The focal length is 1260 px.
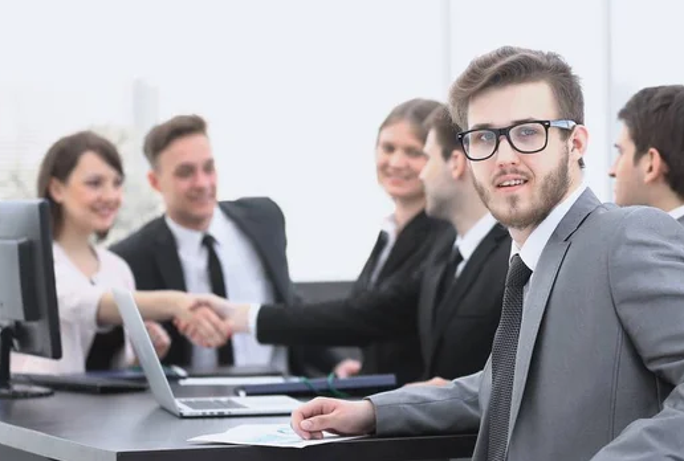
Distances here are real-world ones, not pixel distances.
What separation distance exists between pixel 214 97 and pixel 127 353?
91.3 inches

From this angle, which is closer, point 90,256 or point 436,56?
point 90,256

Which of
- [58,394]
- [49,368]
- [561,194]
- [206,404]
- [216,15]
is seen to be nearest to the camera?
[561,194]

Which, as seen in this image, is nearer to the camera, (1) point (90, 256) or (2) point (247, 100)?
(1) point (90, 256)

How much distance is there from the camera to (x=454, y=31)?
6.97m

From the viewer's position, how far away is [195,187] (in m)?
4.96

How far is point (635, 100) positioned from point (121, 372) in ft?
5.96

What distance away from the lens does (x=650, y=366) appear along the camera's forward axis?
1.94 meters

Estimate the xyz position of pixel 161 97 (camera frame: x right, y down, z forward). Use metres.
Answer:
(-0.95, -0.70, 6.55)

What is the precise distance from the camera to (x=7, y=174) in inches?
253

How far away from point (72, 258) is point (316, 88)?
8.24ft

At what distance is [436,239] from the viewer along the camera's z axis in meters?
4.15

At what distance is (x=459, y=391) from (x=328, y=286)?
10.5 feet

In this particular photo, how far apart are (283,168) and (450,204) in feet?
10.5

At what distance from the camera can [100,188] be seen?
478cm

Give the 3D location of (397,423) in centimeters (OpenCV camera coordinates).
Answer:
(11, 37, 244)

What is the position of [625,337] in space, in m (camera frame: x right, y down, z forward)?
(0.44, 0.17, 1.98)

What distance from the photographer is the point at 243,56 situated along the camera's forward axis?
6616 millimetres

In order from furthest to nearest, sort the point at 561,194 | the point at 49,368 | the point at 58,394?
the point at 49,368 → the point at 58,394 → the point at 561,194

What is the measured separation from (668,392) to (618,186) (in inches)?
59.5

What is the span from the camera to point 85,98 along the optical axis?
6.48 metres

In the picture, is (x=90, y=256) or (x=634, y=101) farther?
(x=90, y=256)

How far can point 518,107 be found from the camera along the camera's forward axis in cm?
218
